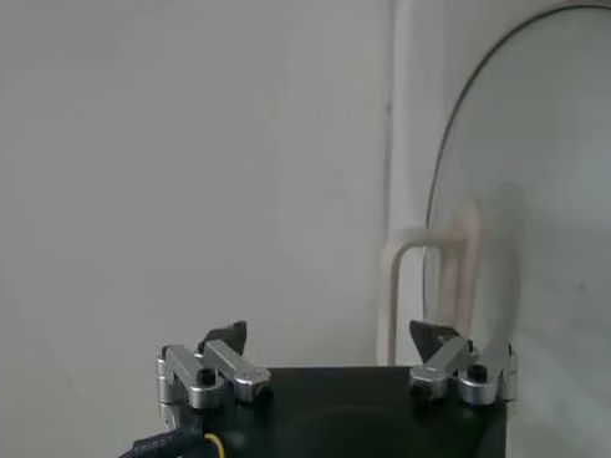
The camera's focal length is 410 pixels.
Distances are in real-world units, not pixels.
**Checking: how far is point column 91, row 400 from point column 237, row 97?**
approx 0.491 m

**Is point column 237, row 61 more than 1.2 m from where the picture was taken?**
No.

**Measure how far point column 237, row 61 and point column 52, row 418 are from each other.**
~0.589 m

